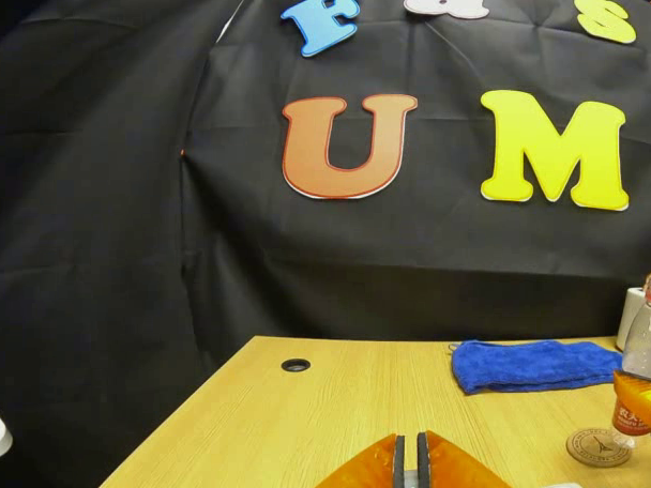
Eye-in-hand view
Q1. Estimate depth: the surface at [256, 336].
A1. About 75.0 cm

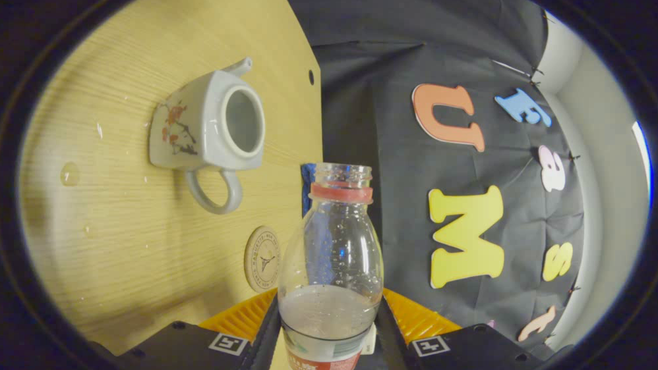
Q2. Estimate depth: the surface at [464, 68].
A2. About 80.5 cm

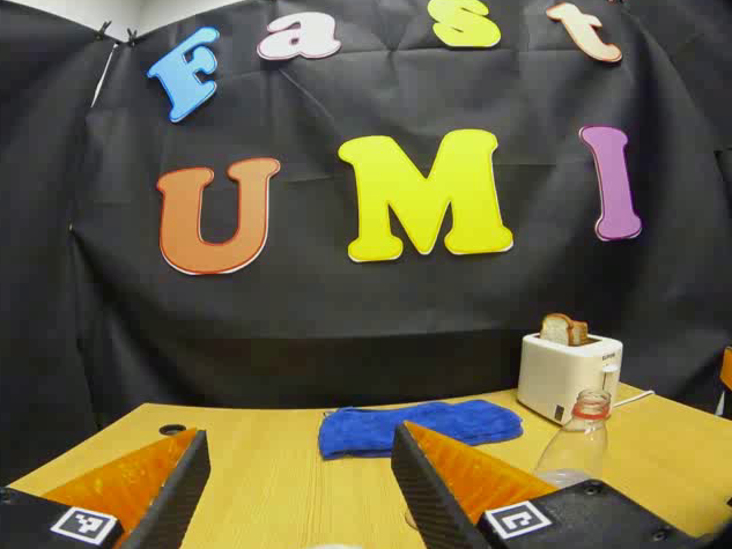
Q3. Estimate depth: the surface at [540, 284].
A3. About 71.2 cm

